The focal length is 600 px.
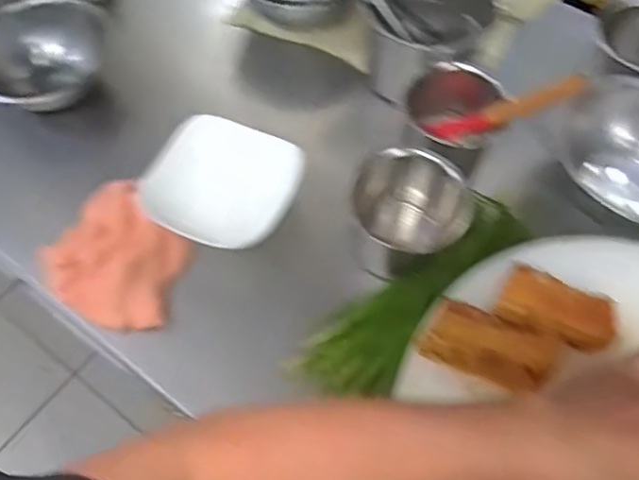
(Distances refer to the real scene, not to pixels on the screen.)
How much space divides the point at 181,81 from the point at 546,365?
1612mm

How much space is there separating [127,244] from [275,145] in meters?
0.180

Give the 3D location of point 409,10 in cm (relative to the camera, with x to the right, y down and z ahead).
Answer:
(10.9, -27.8, 72.4)

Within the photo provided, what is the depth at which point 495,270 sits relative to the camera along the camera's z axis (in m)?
0.498

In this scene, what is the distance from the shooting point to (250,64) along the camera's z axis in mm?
829

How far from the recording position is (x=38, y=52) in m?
0.747

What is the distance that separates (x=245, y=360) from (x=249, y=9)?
19.18 inches

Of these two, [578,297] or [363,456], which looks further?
[578,297]

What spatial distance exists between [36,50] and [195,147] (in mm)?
296

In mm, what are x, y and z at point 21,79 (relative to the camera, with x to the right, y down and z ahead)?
(-372, -199, 740)

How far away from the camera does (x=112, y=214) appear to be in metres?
0.611

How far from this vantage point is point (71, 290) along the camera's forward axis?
594 millimetres

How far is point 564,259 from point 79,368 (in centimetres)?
126.8

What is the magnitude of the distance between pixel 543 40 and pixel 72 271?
70.6 cm

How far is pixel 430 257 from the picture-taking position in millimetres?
582

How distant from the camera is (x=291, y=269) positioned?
0.730 m

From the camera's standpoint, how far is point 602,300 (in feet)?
1.556

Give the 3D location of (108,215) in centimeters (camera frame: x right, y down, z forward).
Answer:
(-21.8, -2.5, 61.3)

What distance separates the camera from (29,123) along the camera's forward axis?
1773mm

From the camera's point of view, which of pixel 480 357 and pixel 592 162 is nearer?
pixel 480 357

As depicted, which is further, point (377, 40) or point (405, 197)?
point (377, 40)

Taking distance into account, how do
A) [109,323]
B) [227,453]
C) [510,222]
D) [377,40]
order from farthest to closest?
[377,40], [510,222], [109,323], [227,453]

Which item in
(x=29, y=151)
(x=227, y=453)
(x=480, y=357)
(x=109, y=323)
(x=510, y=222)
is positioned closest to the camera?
(x=227, y=453)
